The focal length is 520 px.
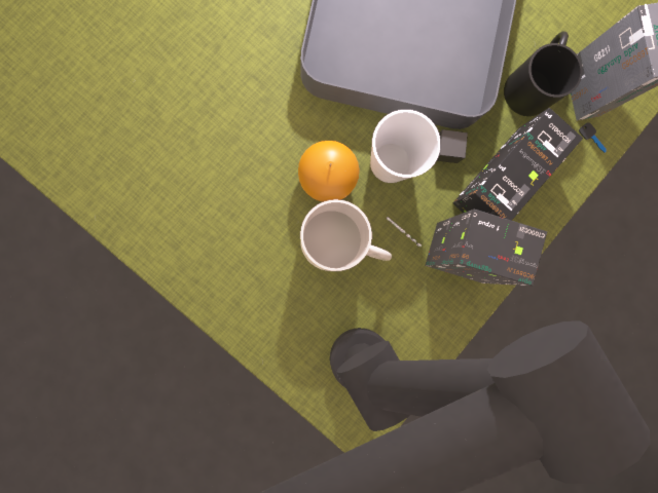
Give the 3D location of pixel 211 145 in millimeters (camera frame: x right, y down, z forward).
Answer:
(-168, -145, 748)

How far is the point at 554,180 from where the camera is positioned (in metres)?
0.775

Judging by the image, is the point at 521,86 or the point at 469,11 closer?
the point at 521,86

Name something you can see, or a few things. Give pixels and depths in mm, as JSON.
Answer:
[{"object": "cube", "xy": [452, 146], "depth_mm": 732}, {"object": "box", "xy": [520, 166], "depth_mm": 673}]

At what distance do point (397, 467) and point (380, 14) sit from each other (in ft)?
2.143

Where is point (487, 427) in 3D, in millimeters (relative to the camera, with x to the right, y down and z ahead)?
(94, 107, 309)

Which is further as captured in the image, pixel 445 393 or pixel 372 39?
pixel 372 39

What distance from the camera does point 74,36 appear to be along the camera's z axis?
74.5 cm

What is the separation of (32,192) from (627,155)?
6.023 feet

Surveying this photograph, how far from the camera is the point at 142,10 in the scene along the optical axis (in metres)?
0.753

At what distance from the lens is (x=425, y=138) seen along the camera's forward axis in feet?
2.248

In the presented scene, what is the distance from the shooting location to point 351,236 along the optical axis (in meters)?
0.749

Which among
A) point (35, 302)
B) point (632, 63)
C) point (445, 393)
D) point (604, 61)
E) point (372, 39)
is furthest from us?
point (35, 302)

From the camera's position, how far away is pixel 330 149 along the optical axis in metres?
0.685

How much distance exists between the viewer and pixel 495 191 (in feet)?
2.196

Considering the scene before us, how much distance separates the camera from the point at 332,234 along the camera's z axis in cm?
74.8

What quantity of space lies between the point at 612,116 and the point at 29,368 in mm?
1591

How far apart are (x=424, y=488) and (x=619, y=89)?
1.931ft
